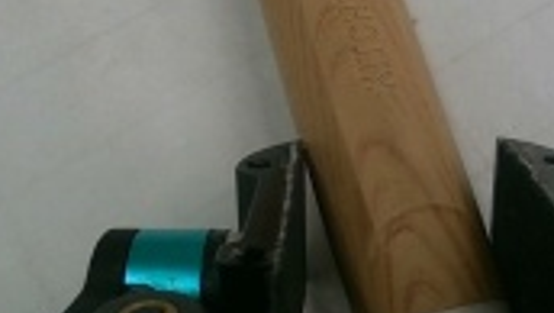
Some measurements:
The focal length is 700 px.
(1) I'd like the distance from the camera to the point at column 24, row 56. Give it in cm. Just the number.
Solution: 12.9
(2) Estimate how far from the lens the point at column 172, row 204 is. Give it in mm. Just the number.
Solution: 116
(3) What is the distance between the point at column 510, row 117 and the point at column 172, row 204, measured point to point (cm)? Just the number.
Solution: 5.9
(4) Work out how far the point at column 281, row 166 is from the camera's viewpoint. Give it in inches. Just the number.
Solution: 3.4
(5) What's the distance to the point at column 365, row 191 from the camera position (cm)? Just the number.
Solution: 8.7
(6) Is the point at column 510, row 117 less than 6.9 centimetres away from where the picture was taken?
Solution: Nope.
